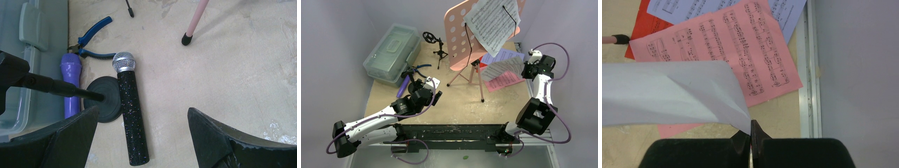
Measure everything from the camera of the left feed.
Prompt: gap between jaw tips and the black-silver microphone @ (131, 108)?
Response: 15.6 centimetres

